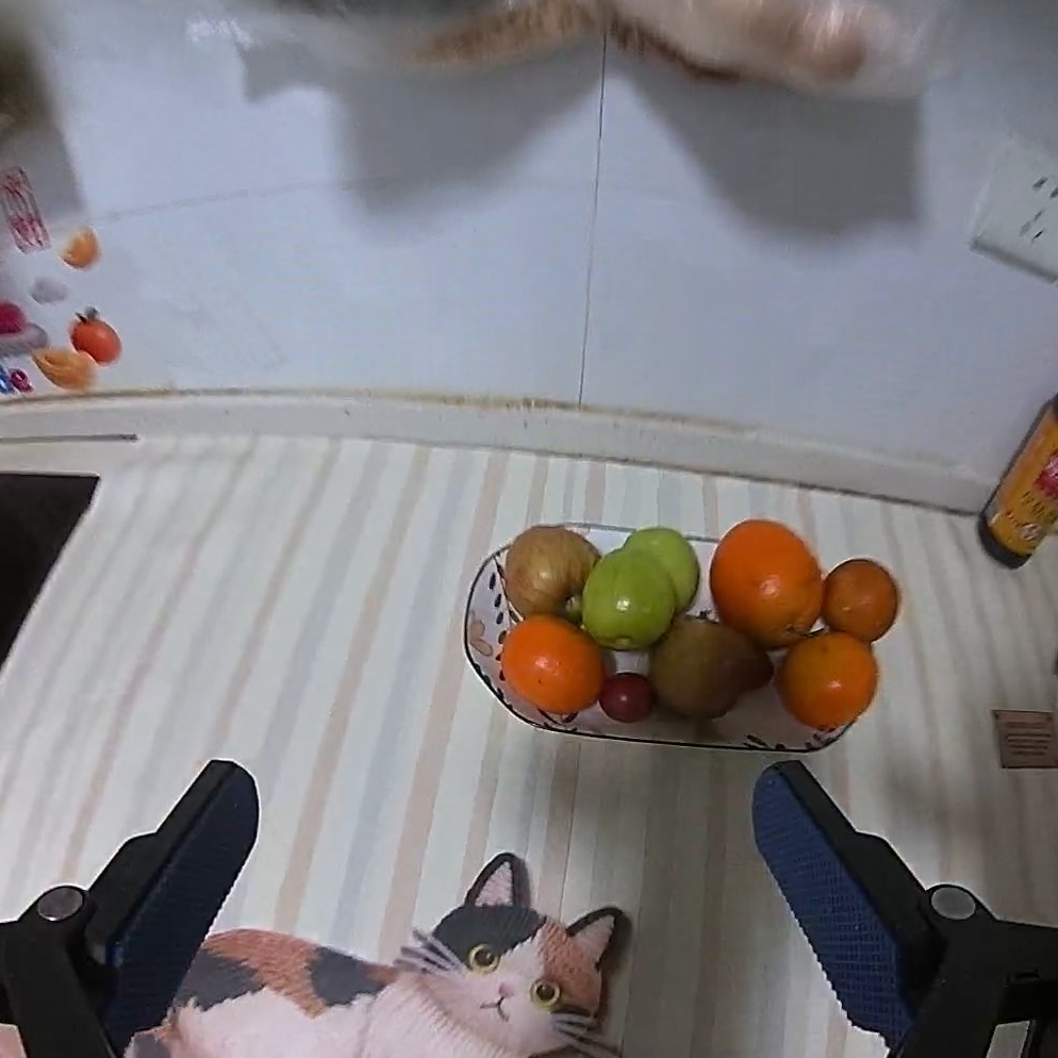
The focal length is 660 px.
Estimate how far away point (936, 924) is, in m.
0.06
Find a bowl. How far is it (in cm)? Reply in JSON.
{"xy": [482, 614], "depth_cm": 41.7}
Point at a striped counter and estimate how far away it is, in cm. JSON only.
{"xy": [307, 625], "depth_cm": 43.9}
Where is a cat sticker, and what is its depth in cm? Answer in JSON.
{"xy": [392, 1019], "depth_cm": 29.1}
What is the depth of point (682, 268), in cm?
39.3
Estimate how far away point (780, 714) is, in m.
0.38
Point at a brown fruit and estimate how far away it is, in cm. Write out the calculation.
Location: (706, 667)
Opposite edges: (668, 712), (738, 634)
Span in the image = sqrt((738 - 668)^2 + (712 - 634)^2) = 105 px
Real span: about 6.0 cm
Depth = focal length * real span / span in the image = 660 * 6.0 / 105 = 37.7 cm
